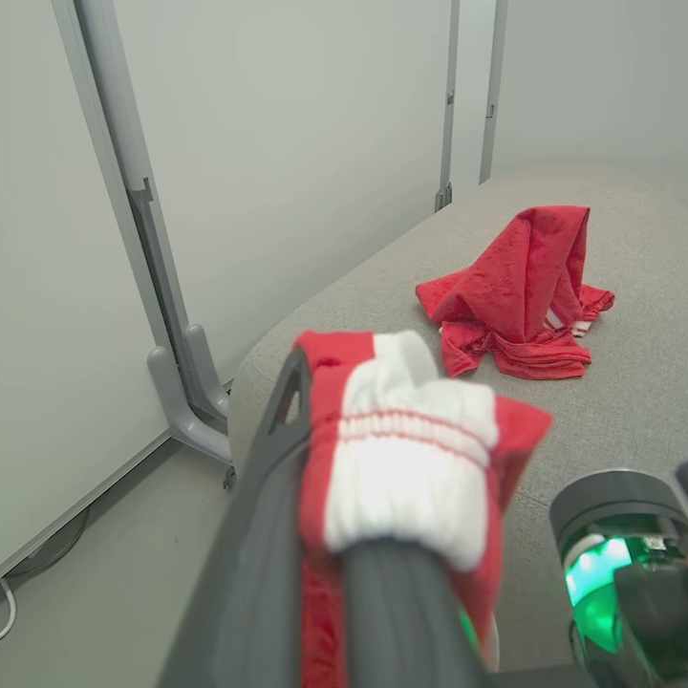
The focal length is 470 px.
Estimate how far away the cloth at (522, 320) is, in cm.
44.5
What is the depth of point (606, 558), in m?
0.135
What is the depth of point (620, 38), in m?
1.068
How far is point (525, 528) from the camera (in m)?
0.365
